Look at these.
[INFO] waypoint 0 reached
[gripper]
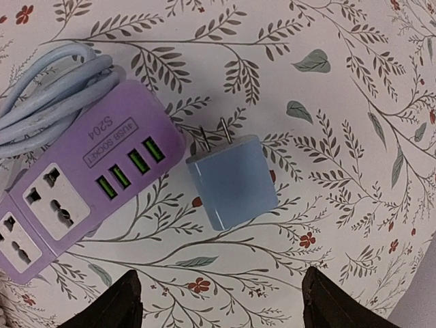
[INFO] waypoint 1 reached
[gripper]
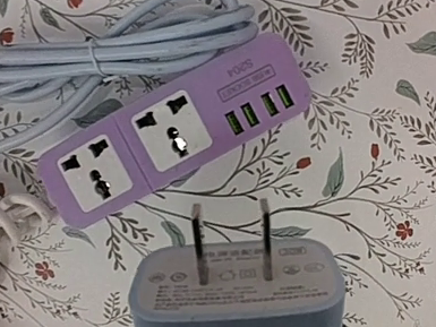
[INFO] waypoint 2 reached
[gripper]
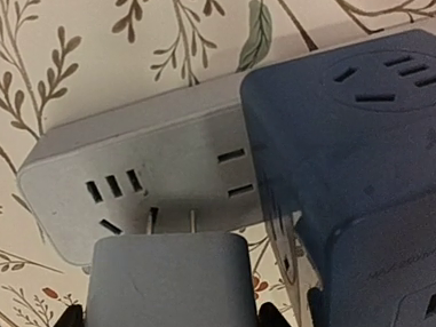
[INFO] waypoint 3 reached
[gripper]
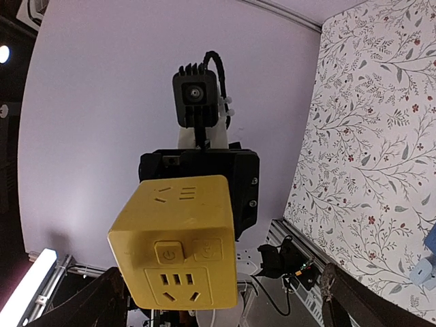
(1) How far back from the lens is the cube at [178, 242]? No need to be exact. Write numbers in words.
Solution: ten centimetres
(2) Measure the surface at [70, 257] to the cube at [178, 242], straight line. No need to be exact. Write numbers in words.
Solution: eighty-four centimetres
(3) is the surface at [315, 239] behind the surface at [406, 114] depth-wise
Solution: yes
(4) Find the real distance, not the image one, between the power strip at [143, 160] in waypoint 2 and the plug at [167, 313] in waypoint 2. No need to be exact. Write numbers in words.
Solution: four centimetres
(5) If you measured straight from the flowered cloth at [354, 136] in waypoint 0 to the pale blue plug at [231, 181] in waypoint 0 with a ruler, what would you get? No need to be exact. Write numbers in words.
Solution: eleven centimetres
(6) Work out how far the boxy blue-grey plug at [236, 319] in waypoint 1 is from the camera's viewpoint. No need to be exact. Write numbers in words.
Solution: six centimetres
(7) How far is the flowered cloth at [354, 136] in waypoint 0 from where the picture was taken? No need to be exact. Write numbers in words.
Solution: sixteen centimetres
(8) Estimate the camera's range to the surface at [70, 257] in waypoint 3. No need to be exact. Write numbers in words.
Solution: sixty-eight centimetres
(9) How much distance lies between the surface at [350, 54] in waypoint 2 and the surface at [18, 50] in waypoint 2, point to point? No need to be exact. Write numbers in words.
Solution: ten centimetres
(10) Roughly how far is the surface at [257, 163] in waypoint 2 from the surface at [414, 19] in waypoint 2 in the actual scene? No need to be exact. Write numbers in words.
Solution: nine centimetres
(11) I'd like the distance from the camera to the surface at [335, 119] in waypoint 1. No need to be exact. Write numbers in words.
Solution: twenty-four centimetres
